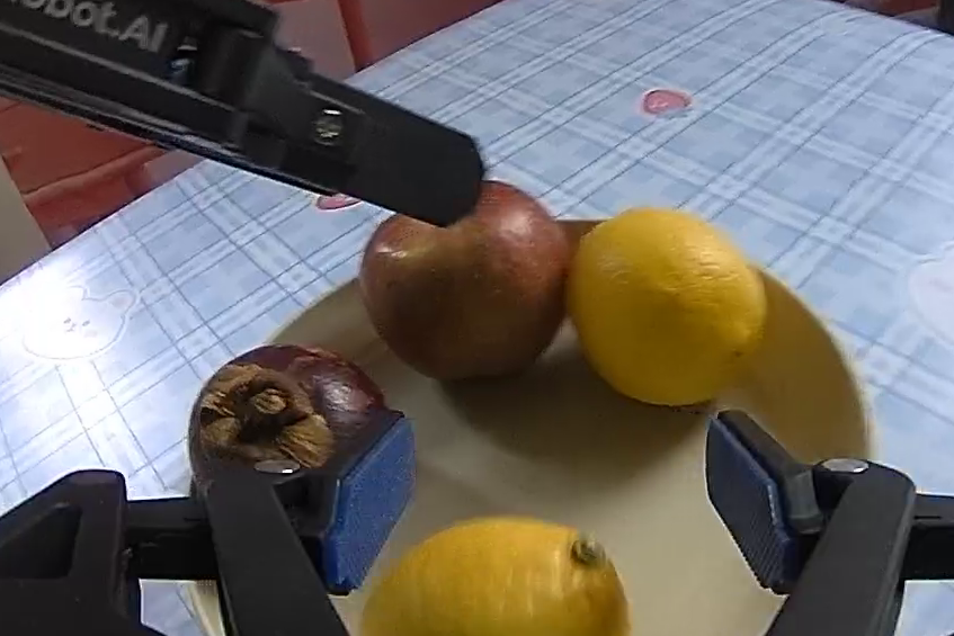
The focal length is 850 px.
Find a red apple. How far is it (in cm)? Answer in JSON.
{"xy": [470, 297], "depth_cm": 23.7}
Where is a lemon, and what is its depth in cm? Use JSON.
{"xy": [663, 297], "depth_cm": 22.4}
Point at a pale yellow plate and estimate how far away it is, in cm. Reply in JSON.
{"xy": [545, 440], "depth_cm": 24.5}
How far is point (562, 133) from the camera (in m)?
0.404
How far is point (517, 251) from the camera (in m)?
0.240
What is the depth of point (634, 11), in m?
0.502
